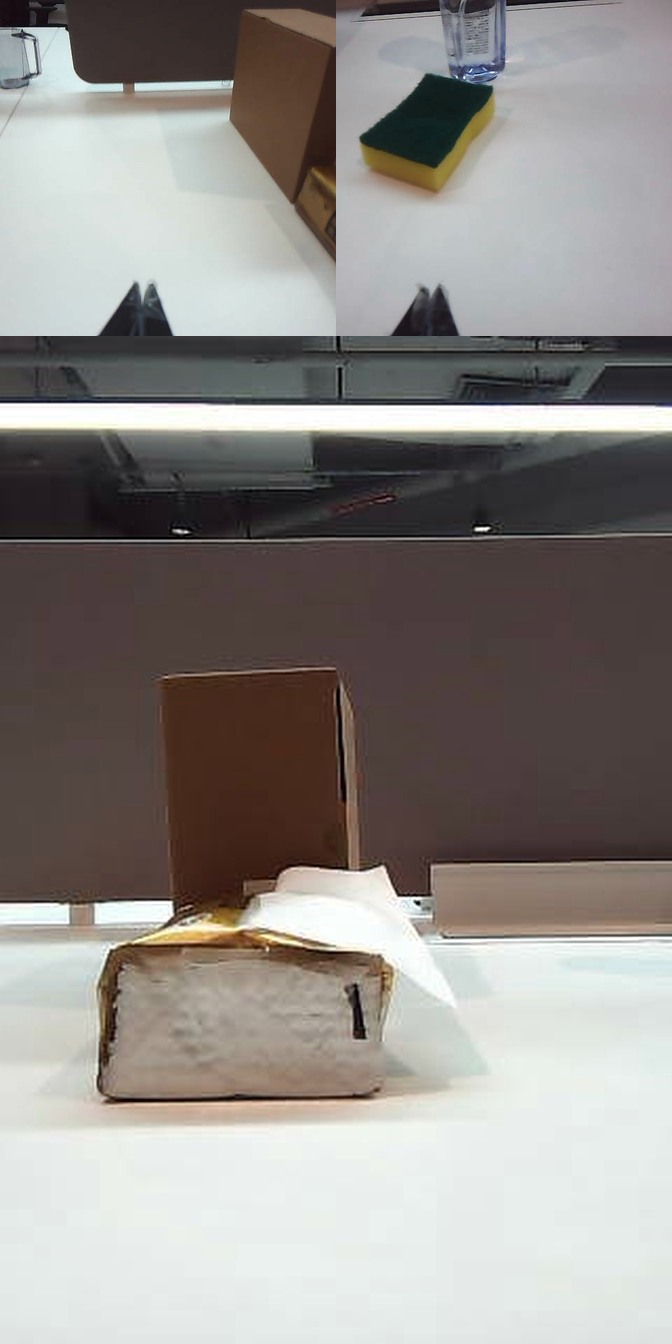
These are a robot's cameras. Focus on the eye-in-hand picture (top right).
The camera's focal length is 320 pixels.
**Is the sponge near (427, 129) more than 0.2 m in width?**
No

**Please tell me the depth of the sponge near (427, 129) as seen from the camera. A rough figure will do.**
10 in

